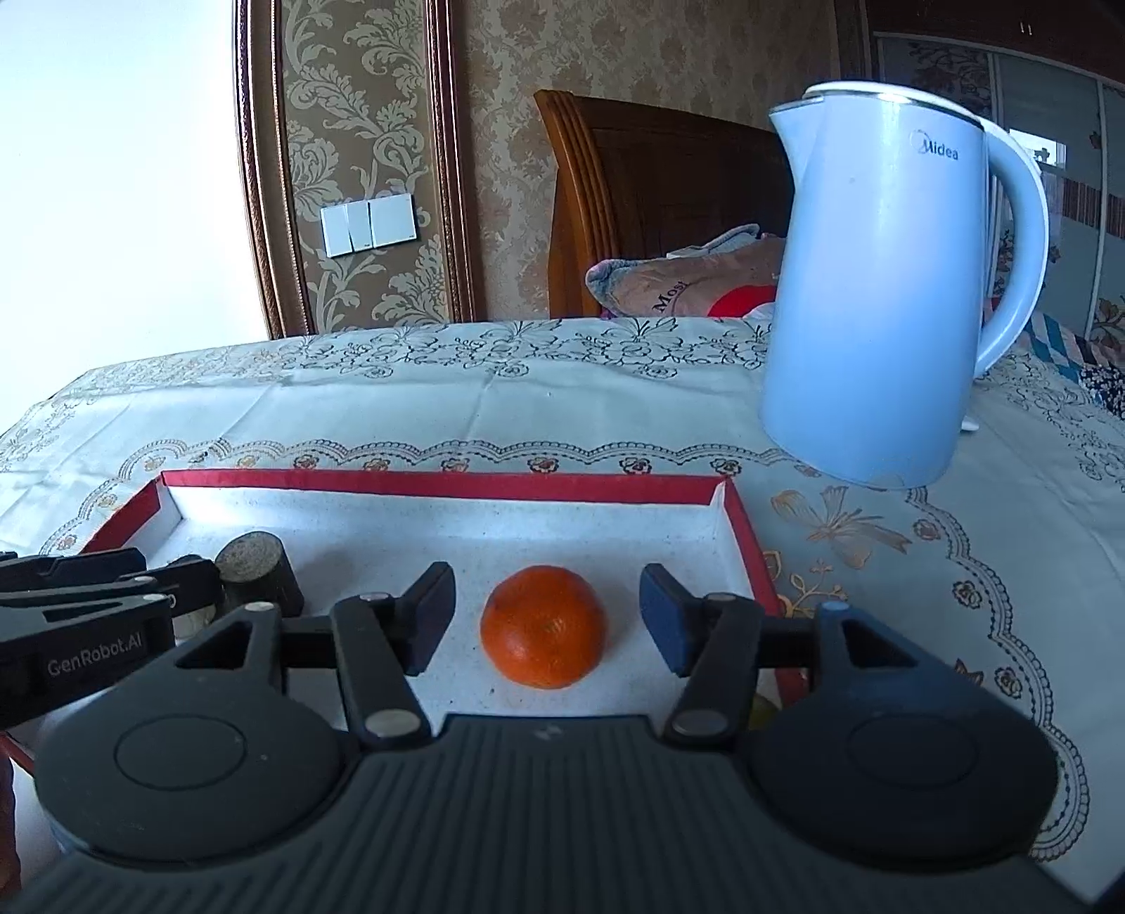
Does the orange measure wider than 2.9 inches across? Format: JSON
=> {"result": false}
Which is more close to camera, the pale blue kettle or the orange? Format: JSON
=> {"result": "orange"}
